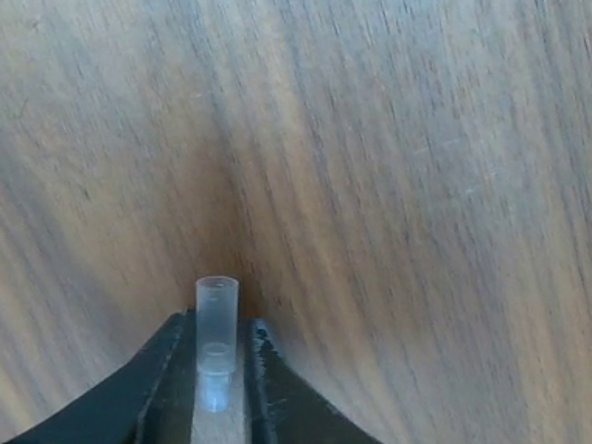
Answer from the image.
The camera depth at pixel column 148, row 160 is 14.1 centimeters.
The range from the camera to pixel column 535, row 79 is 13.8 centimeters.
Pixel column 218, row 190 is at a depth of 14.3 centimeters.
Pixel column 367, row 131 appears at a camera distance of 14.0 centimeters.
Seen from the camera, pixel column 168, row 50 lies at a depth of 13.4 centimeters.
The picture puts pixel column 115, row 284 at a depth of 14.8 centimeters.
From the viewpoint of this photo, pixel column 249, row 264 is 14.8 centimeters away.
